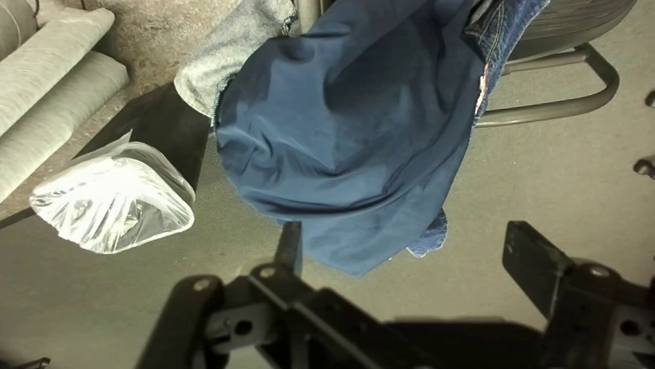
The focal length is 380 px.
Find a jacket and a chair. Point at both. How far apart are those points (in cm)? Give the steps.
Jacket: at (337, 133), depth: about 29.5 cm
Chair: at (568, 25), depth: about 70.3 cm
Offset in the image plane: about 51.1 cm
Depth offset = 70.3 - 29.5 = 40.8 cm
Distance = sqrt(offset in the image plane^2 + depth offset^2) = sqrt(51.1^2 + 40.8^2) = 65.4 cm
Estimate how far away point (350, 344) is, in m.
0.080
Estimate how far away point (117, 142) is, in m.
0.976
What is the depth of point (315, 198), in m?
0.327
